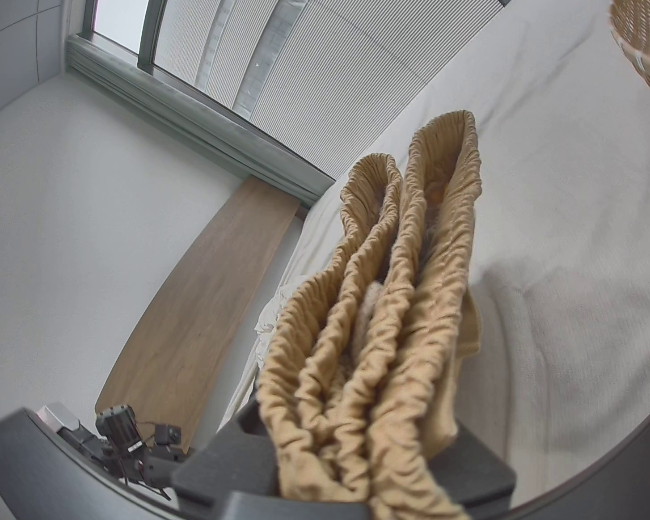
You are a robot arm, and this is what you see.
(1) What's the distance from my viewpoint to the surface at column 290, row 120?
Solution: approximately 1.204 metres
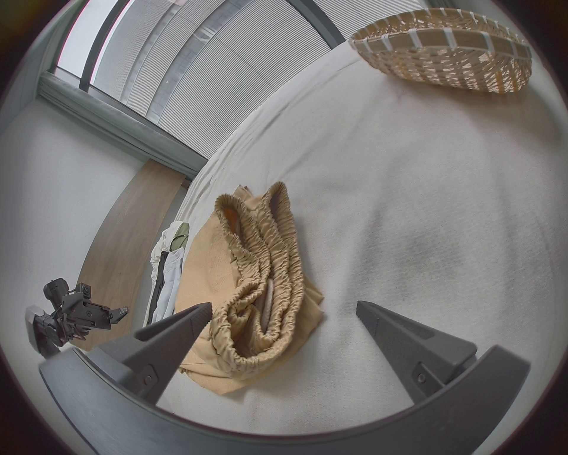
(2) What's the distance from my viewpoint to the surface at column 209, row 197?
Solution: approximately 0.485 metres
